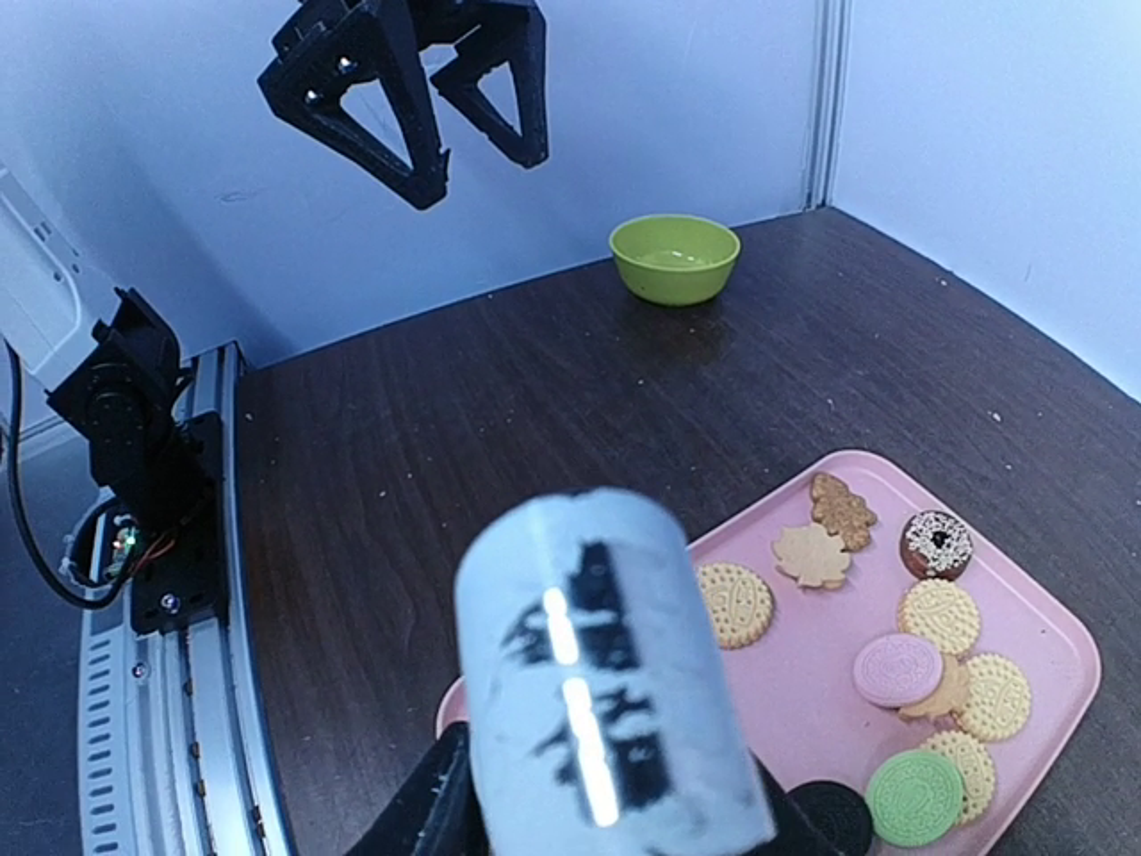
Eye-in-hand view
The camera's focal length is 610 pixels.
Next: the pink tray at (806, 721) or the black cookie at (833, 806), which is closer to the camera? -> The black cookie.
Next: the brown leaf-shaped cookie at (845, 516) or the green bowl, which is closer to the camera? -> The brown leaf-shaped cookie.
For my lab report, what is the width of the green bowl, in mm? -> Roughly 98 millimeters.
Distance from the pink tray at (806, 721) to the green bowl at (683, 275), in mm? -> Roughly 339 millimeters.
